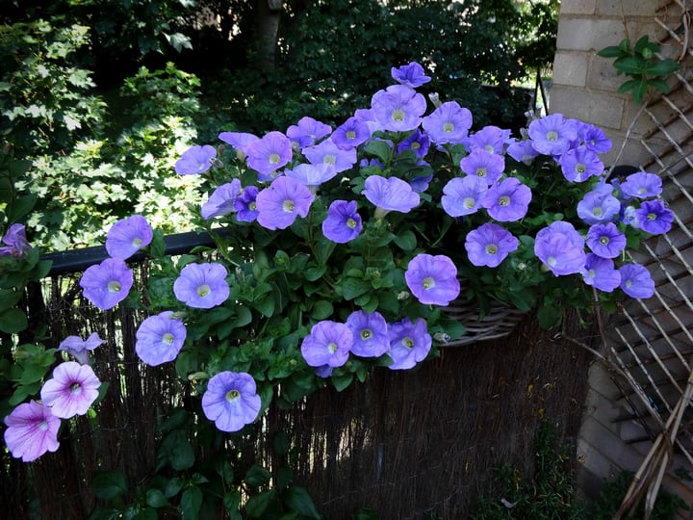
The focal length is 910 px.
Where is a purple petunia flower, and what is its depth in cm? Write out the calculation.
Location: (231, 401)
Edge pixels: (227, 430), (235, 372)
Span in pixels = sqrt((235 - 227)**2 + (430 - 372)**2) = 59 px
Physical span ~ 6.7 cm
Distance from the camera = focal length * physical span / span in pixels = 910 * 6.7 / 59 = 103.3 cm
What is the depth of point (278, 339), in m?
1.078
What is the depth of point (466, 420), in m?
1.450
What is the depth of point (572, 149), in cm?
117.1
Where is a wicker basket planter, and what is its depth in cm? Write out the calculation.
Location: (482, 321)
Edge pixels: (447, 315), (522, 318)
Span in pixels = sqrt((522 - 447)**2 + (318 - 315)**2) = 75 px
Physical span ~ 9.7 cm
Distance from the camera = focal length * physical span / span in pixels = 910 * 9.7 / 75 = 117.7 cm
